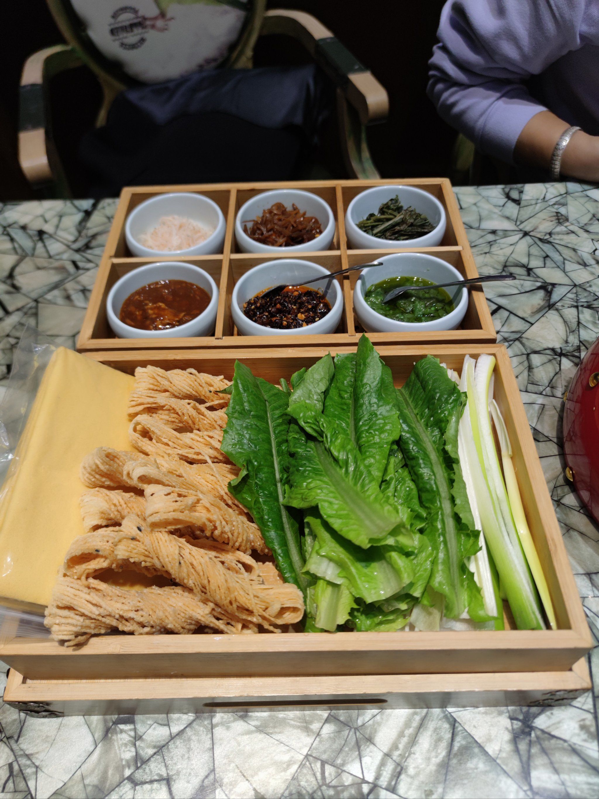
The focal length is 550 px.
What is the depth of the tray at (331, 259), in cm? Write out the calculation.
Opposite edges: (96, 277), (478, 269)
Physical span ≈ 34.0 cm
Span in the image = √((478 - 96)² + (277 - 269)²) = 382 px
Distance = focal length · physical span / span in the image = 550 · 34.0 / 382 = 49.0 cm
